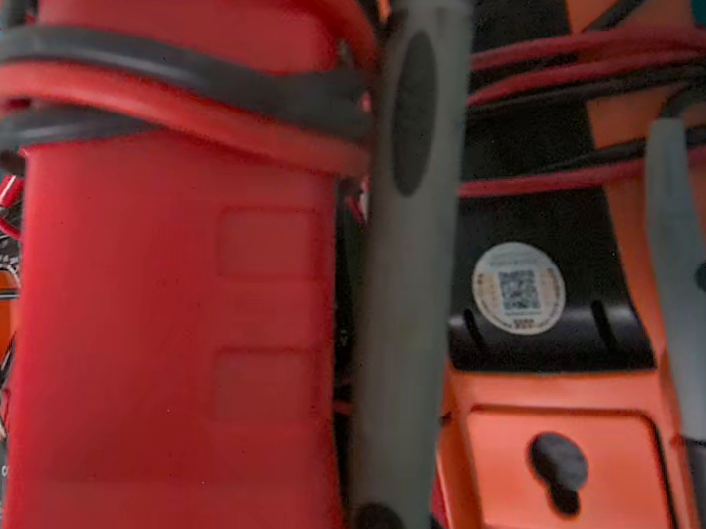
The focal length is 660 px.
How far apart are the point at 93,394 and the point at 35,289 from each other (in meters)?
0.012

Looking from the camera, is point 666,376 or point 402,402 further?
point 666,376

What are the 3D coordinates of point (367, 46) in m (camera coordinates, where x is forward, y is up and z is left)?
(0.077, 0.024, -0.001)

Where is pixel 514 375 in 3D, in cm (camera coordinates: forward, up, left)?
(17.0, -2.3, -3.5)

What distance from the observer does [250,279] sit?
0.071 meters

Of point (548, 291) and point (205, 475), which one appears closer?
point (205, 475)

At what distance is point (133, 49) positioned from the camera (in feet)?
0.205

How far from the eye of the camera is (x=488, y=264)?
17.1 centimetres

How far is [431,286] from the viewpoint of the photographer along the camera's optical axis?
0.081 metres

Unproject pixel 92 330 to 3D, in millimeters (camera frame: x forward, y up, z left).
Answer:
(67, -7, 28)

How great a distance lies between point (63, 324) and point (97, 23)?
30 mm

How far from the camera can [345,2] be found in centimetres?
7.2

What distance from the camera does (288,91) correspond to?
68 mm

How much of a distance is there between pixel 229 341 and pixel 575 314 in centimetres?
11.0

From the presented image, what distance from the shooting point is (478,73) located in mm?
161

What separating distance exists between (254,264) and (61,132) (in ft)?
0.080

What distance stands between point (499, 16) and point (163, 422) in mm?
125

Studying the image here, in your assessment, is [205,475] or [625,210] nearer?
[205,475]

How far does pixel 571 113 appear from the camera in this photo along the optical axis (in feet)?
0.513

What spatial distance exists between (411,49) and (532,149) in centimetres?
8.7

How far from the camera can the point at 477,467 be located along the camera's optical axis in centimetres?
17.7
